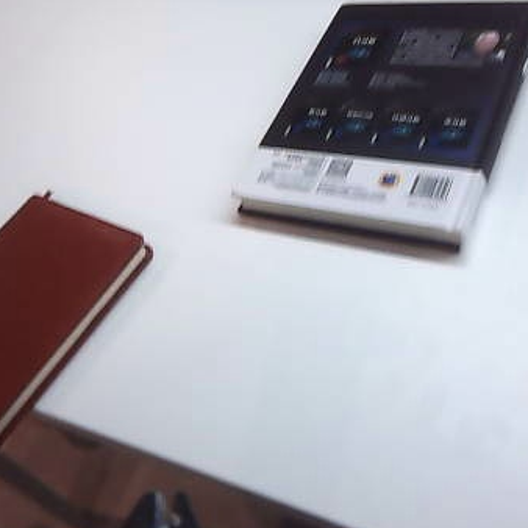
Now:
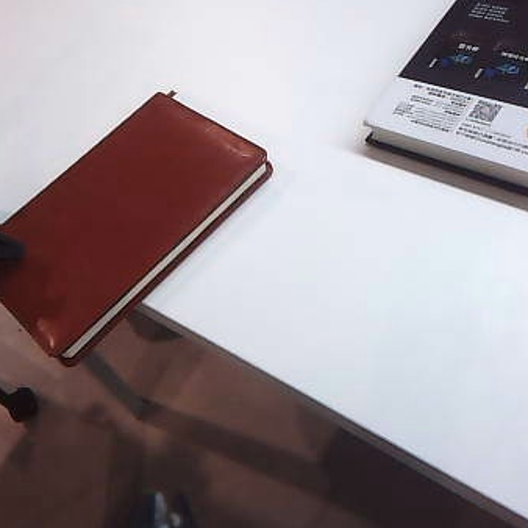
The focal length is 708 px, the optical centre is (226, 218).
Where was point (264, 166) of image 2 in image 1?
[143, 250]
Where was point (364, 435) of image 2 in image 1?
[268, 505]
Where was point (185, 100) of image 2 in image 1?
[61, 200]
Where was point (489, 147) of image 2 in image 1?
[347, 200]
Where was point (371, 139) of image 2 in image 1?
[242, 210]
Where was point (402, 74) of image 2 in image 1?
[261, 144]
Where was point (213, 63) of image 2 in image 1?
[87, 159]
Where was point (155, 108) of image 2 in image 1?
[30, 212]
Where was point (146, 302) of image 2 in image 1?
[37, 407]
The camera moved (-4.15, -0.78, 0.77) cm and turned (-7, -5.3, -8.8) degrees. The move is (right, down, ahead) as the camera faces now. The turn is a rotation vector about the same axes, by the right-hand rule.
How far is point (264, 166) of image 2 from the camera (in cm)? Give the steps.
Match in image 1: (143, 250)
Lens distortion: small
Without the rotation = (143, 250) rotated by (7, 5.3, 8.8) degrees = (211, 156)
Parallax in x = 211 - 264 = -53 px
Pixels from centre = 211 - 226 = -15 px
Depth = (focal length × move right - pixels from centre × move ahead) / parallax = (708 × (-4.15) - (-15) × 0.77) / (-53) = (-2938.2 - (-11.55)) / (-53) = -2926.65 / (-53) = 55.2 cm
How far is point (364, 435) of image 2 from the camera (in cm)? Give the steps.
Match in image 1: (268, 505)
Lens distortion: small
Without the rotation = (268, 505) rotated by (7, 5.3, 8.8) degrees = (294, 418)
Parallax in x = 294 - 364 = -70 px
Pixels from centre = 294 - 226 = 68 px
Depth = (focal length × move right - pixels from centre × move ahead) / parallax = (708 × (-4.15) - 68 × 0.77) / (-70) = (-2938.2 - 52.36) / (-70) = -2990.56 / (-70) = 42.7 cm
